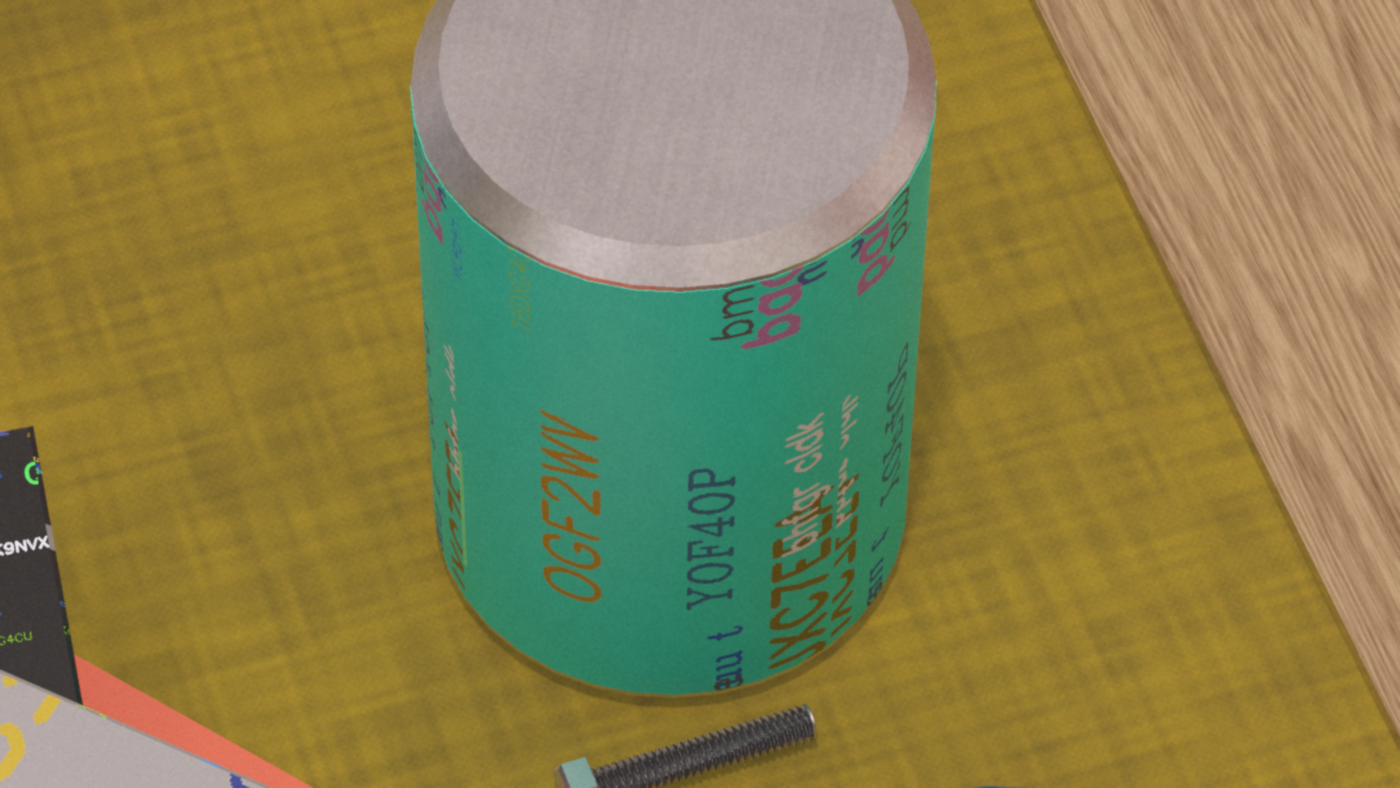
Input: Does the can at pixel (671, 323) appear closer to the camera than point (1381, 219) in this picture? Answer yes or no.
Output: yes
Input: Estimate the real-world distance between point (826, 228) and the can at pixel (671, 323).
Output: 25 millimetres
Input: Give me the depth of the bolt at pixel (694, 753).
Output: 762 millimetres
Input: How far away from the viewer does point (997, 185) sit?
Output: 837 millimetres
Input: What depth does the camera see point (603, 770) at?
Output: 760 millimetres
